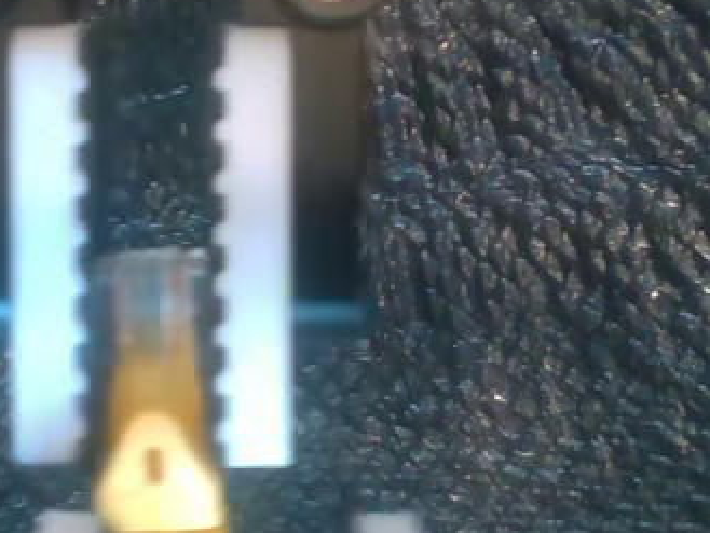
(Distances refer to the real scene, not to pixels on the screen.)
<question>Between the spot at pixel x=137, y=467 and the spot at pixel x=596, y=294, what's the distance?</question>
<answer>34.4 cm</answer>
<question>Work out how far the spot at pixel x=588, y=100 is from the spot at pixel x=387, y=206.</question>
<answer>7.9 cm</answer>
<question>What's the depth to the spot at pixel x=182, y=281?</question>
<answer>12.6 cm</answer>
<question>At what distance from the camera does the spot at pixel x=137, y=467 appear?</question>
<answer>12.4 cm</answer>
<question>Find the depth of the spot at pixel x=387, y=206.</question>
<answer>45.3 cm</answer>
<question>Range to the spot at pixel x=596, y=294?</question>
<answer>45.2 cm</answer>
<question>Tell me: the spot at pixel x=588, y=100 or the spot at pixel x=175, y=400, which is nearer the camera?</question>
<answer>the spot at pixel x=175, y=400</answer>
<question>Estimate the distance from the camera to the spot at pixel x=501, y=408.</question>
<answer>44.3 cm</answer>
